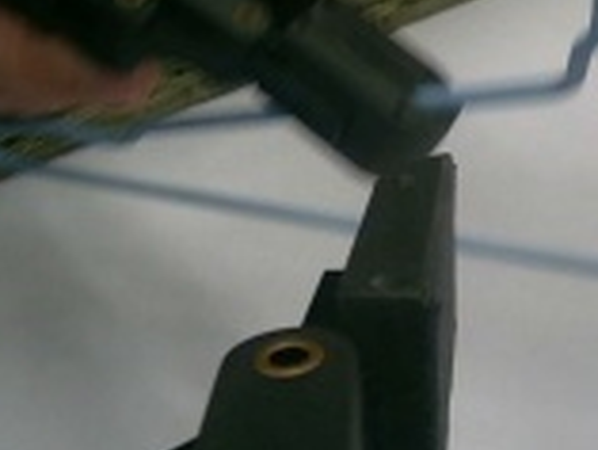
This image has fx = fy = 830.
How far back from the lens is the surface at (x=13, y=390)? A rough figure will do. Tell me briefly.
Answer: The depth is 317 mm.
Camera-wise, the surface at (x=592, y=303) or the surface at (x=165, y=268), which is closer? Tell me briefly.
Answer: The surface at (x=592, y=303), it seems.
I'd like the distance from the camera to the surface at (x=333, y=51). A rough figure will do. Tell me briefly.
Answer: It's roughly 178 mm from the lens.
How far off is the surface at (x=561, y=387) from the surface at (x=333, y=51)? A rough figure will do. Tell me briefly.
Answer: It's about 158 mm.
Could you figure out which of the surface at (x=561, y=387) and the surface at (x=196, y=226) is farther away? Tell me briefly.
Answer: That's the surface at (x=196, y=226).
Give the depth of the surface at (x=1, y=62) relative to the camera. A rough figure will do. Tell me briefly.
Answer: About 197 mm from the camera.
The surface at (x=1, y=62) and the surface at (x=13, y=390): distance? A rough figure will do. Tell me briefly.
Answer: Roughly 154 mm.
